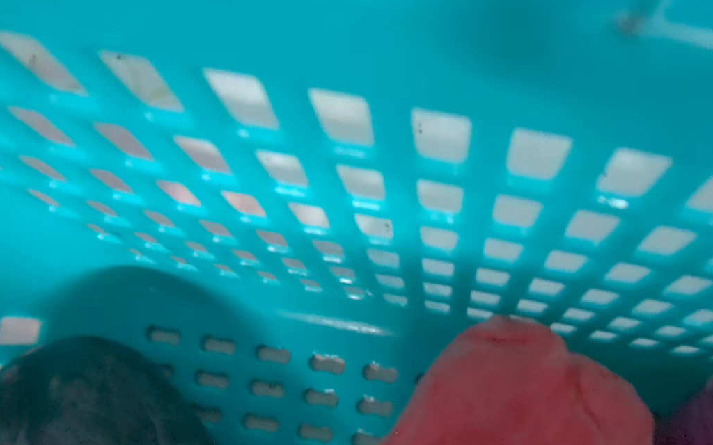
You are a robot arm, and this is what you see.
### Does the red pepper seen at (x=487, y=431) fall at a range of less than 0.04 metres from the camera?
no

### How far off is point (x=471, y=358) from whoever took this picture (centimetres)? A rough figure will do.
9 centimetres

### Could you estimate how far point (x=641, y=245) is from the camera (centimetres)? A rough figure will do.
6 centimetres

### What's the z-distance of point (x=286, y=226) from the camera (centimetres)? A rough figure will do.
9 centimetres

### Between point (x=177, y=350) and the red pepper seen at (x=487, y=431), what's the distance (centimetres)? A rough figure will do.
10 centimetres

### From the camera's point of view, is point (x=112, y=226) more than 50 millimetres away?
yes

